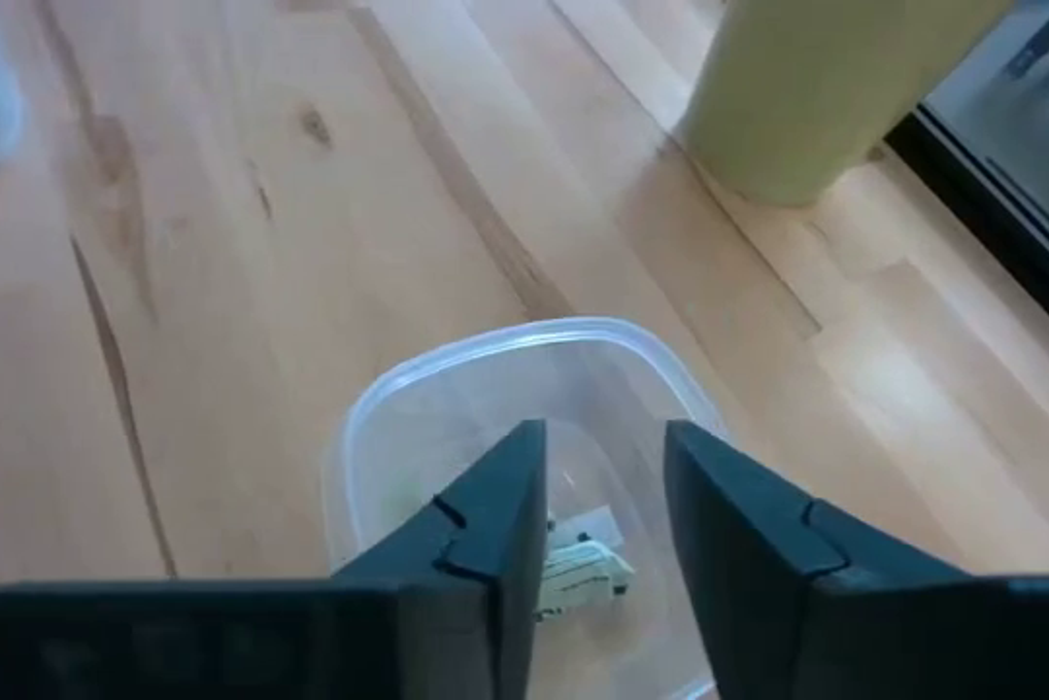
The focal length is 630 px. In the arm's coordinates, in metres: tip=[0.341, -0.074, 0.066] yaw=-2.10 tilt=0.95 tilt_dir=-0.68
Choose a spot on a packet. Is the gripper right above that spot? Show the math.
Packet: at (575, 555)
Going straight down, the gripper lands at: (537, 568)
Offset right in the picture ≈ 0.009 m
Offset up in the picture ≈ 0.002 m
Picture right, in the arm's axes = (cos(yaw), sin(yaw)) = (cos(-2.10), sin(-2.10)) = (-0.505, -0.863)
Picture up, in the arm's axes = (-sin(yaw), cos(yaw)) = (0.863, -0.505)
Move = offset right × picture right + offset up × picture up = 0.009 × (-0.505, -0.863) + 0.002 × (0.863, -0.505) = (-0.003, -0.009) m
Target = tip + move = (0.341, -0.074) + (-0.003, -0.009) = (0.338, -0.083) m
Length of the move = √((-0.003)² + (-0.009)²) = 0.009 m
Lined up (within 0.02 m)? 0.009 < 0.02, so yes
